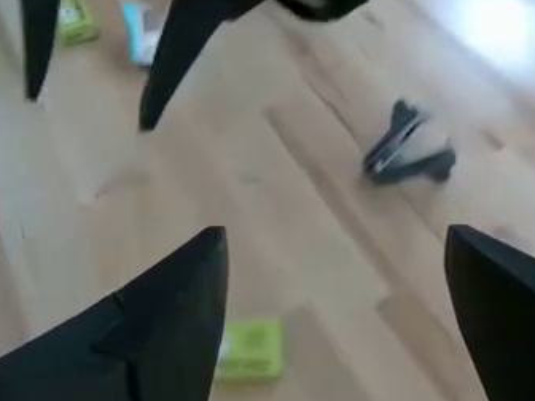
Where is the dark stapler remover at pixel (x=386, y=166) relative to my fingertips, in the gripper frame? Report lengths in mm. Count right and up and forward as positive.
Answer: 43, -58, 210
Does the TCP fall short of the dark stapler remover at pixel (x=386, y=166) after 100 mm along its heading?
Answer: yes
